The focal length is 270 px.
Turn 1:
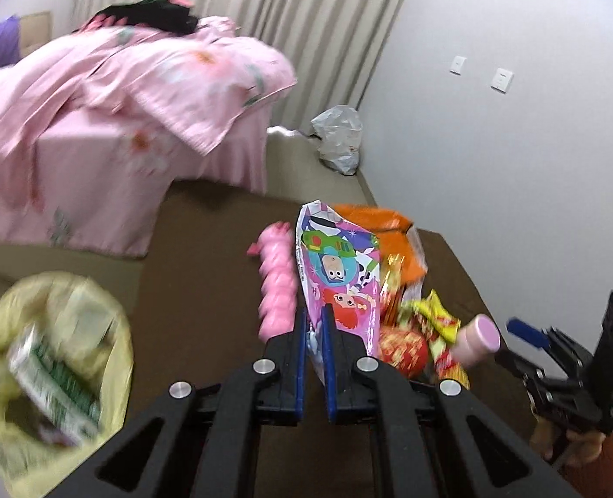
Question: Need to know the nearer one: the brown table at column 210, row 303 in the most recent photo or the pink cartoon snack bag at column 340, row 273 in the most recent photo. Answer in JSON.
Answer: {"value": "pink cartoon snack bag"}

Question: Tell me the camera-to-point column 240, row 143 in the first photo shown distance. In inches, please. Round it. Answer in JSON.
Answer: {"value_in": 15}

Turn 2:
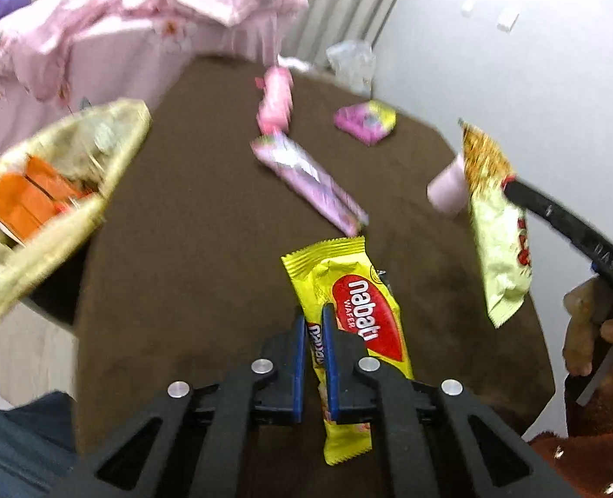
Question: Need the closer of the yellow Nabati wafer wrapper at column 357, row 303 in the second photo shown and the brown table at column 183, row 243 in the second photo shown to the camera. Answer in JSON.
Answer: {"value": "yellow Nabati wafer wrapper"}

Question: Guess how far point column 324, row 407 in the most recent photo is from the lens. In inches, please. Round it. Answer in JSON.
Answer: {"value_in": 5}

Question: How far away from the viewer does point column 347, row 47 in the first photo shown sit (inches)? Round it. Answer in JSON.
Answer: {"value_in": 63}

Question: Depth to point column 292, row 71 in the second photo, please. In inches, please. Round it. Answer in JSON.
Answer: {"value_in": 15}

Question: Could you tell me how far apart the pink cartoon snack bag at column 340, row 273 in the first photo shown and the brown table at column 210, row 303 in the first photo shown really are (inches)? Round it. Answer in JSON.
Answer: {"value_in": 5}

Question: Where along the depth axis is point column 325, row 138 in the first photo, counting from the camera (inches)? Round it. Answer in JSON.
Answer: {"value_in": 63}

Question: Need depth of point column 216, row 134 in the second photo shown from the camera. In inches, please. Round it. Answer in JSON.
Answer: {"value_in": 9}

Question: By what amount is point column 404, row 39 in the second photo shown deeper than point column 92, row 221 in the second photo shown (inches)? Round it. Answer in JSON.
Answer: {"value_in": 41}

